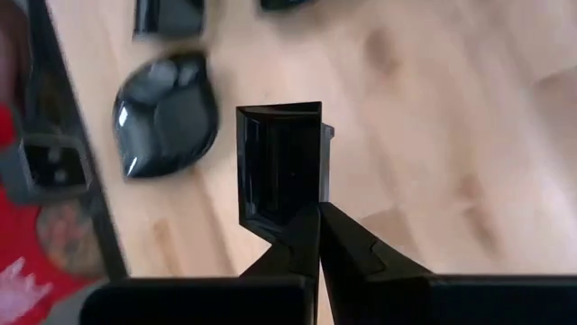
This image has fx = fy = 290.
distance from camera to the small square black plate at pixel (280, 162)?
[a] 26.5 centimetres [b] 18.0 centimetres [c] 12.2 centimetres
[c]

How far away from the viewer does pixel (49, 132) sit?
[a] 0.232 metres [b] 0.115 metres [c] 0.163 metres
[a]

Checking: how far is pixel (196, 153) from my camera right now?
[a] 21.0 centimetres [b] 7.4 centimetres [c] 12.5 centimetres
[a]

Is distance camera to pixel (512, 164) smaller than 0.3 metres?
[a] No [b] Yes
[b]

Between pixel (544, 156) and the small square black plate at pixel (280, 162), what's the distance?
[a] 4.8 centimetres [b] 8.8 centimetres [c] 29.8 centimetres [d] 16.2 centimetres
[d]

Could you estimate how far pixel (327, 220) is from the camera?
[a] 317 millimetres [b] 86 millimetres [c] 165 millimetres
[b]

